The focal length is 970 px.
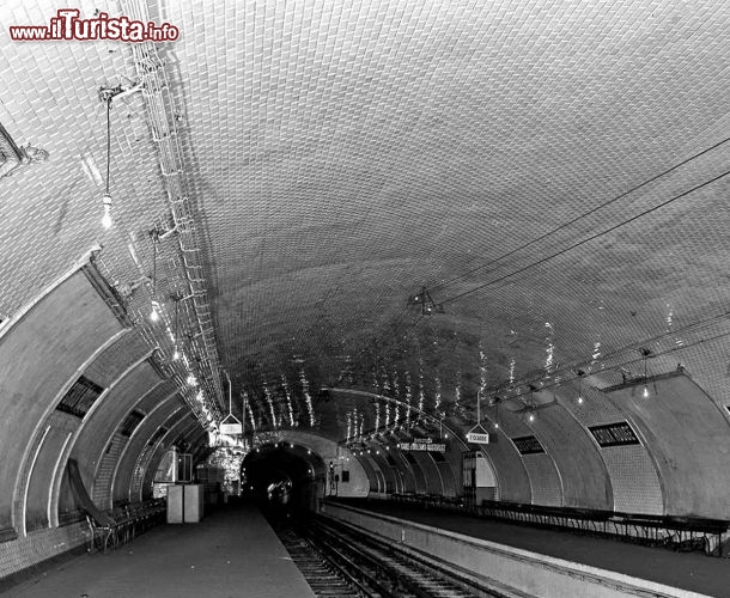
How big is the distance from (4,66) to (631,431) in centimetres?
2043

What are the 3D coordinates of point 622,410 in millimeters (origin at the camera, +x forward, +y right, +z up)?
(24453, 6515, -2827)

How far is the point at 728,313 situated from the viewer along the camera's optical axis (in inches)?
663

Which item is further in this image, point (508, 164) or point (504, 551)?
point (504, 551)

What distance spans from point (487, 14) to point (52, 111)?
13.2ft

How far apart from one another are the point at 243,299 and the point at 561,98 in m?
10.6

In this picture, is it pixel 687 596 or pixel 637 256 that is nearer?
pixel 687 596

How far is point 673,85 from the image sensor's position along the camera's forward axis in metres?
10.6

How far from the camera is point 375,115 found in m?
11.0

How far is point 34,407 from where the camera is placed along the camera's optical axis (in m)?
15.4

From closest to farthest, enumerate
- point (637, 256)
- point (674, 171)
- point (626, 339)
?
point (674, 171) → point (637, 256) → point (626, 339)

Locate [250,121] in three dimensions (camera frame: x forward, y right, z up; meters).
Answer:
(10.52, -1.24, 1.93)

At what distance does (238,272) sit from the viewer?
1750cm

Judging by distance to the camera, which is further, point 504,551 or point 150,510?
point 150,510

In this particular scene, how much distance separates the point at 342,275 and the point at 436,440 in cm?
2167

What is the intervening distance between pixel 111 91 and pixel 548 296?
12.6 metres

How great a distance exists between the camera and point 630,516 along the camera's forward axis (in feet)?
80.4

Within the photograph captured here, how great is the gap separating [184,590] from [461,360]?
1409cm

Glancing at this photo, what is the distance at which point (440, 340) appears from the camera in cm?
2602

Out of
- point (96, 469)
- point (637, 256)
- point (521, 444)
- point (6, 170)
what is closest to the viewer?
point (6, 170)

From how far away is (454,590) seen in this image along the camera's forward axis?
20.3 meters

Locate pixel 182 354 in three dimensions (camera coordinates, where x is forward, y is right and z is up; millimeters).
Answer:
(20844, -3930, -1198)

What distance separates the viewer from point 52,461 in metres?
18.7
